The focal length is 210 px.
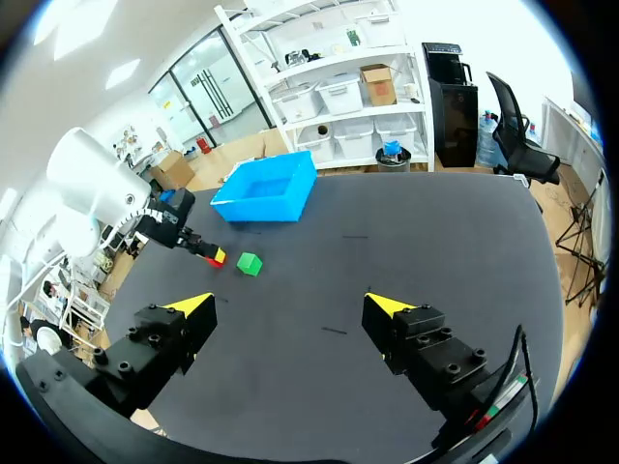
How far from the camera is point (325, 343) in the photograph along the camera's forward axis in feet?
0.783

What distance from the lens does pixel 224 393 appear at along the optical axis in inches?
8.70

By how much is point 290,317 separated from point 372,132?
1478 millimetres

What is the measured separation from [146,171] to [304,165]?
3976 mm

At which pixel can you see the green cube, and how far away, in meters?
[250, 264], 0.350 meters

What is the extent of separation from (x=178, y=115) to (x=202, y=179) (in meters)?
2.098

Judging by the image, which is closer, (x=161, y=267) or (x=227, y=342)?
(x=227, y=342)

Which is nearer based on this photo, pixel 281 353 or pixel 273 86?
pixel 281 353

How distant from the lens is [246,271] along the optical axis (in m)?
0.357

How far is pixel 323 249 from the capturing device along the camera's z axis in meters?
0.348

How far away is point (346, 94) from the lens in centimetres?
108.0

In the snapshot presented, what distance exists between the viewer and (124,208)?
21.9 centimetres

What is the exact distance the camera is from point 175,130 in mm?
3775

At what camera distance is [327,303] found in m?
0.280

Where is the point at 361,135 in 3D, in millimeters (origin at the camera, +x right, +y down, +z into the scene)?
(457, -657, 1338)

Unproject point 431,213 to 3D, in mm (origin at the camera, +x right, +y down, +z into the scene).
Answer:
(234, -23, 304)

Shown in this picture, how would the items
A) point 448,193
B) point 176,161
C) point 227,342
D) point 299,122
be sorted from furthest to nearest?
point 176,161
point 299,122
point 448,193
point 227,342

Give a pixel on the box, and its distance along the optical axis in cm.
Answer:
(262, 209), 42.3 cm

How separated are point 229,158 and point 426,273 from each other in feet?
10.823
